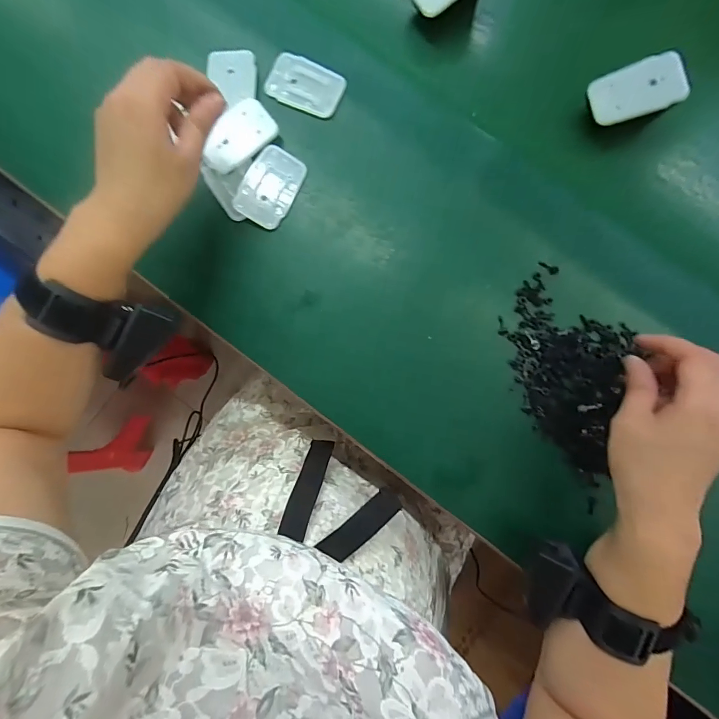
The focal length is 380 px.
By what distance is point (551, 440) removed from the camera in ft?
1.078

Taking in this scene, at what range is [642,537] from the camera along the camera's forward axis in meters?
0.254

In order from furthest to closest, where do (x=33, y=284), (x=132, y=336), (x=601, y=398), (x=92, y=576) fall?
(x=601, y=398) → (x=132, y=336) → (x=33, y=284) → (x=92, y=576)

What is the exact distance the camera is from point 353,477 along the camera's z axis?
39.9 cm

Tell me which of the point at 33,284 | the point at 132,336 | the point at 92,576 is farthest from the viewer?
the point at 132,336

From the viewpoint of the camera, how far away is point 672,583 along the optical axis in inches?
9.93

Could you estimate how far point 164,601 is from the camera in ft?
0.579

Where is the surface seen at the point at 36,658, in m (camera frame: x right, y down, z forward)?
(-0.116, 0.107, 0.137)

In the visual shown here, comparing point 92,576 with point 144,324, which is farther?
point 144,324

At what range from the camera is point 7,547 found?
0.180 m

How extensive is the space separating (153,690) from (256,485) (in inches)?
8.22

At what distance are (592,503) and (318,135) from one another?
0.407 metres

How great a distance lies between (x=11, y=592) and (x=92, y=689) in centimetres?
6.3

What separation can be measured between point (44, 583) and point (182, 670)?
76 mm

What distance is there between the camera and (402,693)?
21.4 cm

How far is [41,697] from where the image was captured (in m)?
0.132

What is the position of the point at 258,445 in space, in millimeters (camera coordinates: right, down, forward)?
(-108, 93, 409)

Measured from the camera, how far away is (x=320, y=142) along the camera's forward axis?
1.155ft

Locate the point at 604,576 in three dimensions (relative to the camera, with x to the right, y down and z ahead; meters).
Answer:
(0.172, 0.153, 0.268)

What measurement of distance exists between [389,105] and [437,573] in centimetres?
46.3

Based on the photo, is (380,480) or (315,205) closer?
(315,205)

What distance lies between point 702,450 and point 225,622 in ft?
0.981

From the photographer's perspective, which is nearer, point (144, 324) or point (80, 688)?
point (80, 688)
